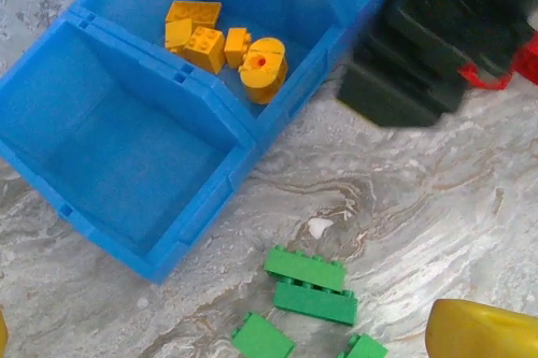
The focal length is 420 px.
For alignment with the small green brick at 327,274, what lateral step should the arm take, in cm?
Right: 9.2 centimetres

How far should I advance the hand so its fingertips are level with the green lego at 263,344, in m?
Roughly 0.167 metres

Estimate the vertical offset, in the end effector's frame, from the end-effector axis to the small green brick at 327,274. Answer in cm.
Down: 15.0 centimetres

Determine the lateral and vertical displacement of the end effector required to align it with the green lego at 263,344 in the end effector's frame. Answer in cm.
Right: 4.0 centimetres, down: 19.3 centimetres

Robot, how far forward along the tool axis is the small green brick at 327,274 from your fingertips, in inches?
Roughly 7.8 inches

